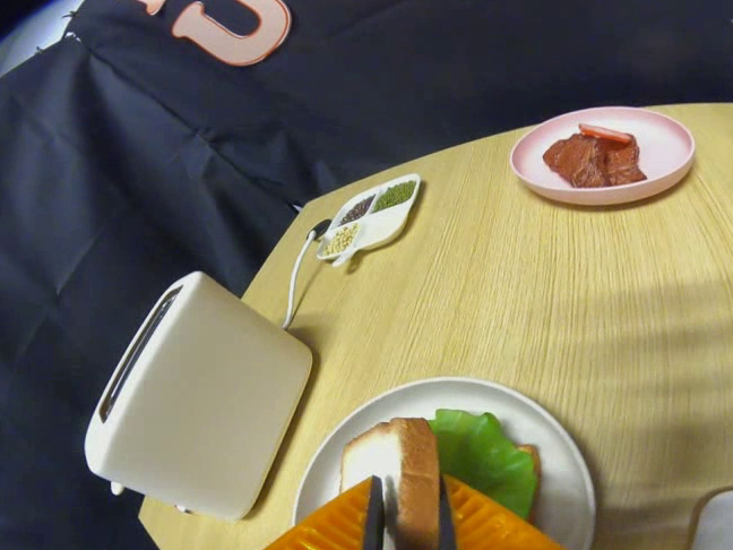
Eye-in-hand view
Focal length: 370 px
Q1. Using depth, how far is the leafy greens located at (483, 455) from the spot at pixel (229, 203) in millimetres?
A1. approximately 1048 mm

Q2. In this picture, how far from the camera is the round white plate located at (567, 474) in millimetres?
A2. approximately 133 mm

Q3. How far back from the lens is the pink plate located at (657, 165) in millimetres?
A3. approximately 259 mm

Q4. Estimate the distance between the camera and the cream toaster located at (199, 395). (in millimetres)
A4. approximately 256 mm

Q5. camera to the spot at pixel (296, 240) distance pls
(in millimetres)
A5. approximately 696 mm

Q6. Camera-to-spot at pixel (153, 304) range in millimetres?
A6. approximately 878 mm

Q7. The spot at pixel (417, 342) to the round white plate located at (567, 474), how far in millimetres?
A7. approximately 182 mm

